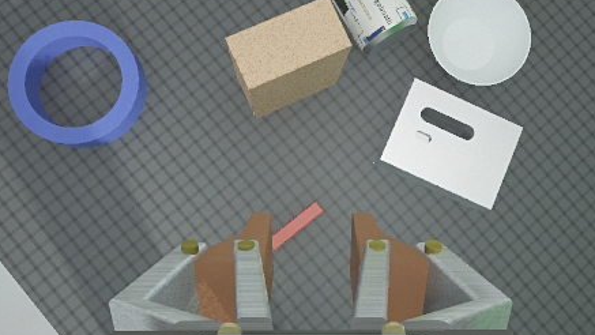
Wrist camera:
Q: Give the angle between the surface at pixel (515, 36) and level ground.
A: Around 52°
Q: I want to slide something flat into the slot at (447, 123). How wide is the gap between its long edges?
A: Around 0.013 metres
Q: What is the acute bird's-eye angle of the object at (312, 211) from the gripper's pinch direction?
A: Around 39°
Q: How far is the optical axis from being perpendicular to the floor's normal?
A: Around 84°
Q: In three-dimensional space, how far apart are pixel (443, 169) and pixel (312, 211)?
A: Around 0.114 metres
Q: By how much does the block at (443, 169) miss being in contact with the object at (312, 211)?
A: Around 0.062 metres
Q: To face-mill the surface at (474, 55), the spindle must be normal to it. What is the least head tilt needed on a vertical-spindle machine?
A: Around 0°
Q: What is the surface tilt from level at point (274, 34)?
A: Around 0°
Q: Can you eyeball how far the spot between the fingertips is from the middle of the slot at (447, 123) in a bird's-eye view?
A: Around 0.155 metres
